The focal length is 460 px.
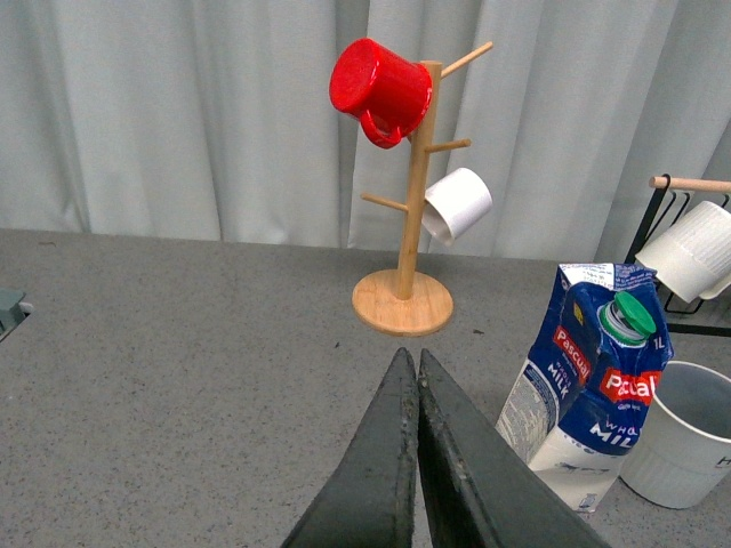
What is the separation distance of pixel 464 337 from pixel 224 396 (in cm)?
28.1

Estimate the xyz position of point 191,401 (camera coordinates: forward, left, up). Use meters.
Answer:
(0.442, 0.169, -0.117)

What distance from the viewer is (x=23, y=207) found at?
2.255ft

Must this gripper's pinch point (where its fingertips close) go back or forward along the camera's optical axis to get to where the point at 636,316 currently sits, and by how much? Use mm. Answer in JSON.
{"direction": "forward", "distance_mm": 161}

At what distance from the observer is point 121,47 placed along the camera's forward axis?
56.1cm

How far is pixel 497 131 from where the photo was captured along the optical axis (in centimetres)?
60.6

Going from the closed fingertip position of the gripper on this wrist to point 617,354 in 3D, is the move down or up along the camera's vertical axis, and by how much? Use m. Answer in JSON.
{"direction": "down", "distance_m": 0.025}

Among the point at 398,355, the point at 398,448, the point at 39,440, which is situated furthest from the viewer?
the point at 39,440

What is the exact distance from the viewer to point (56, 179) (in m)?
0.673

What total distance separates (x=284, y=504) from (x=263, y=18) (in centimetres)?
53.2

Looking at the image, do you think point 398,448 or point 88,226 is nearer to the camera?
point 398,448

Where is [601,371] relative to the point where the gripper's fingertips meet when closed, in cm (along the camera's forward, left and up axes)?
(16.7, -13.0, -3.5)

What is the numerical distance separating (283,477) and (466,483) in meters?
0.355

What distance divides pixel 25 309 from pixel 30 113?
27.6cm

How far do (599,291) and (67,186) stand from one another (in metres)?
0.735

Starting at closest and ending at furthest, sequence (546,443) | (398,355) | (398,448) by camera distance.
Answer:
1. (398,448)
2. (398,355)
3. (546,443)

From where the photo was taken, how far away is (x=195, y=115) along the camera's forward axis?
1.989 feet

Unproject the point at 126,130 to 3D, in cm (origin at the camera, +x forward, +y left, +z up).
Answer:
(61.8, 32.6, 20.6)

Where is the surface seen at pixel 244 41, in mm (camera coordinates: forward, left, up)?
(560, 149, 297)

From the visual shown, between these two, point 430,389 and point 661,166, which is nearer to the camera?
point 430,389

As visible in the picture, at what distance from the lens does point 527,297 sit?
0.629 m

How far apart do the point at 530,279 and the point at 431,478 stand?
2.078 feet

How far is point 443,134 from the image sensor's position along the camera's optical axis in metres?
0.622

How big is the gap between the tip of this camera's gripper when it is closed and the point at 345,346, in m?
0.426

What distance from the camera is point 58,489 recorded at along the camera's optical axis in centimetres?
36.0

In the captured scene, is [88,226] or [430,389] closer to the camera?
[430,389]

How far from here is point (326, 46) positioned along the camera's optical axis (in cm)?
55.6
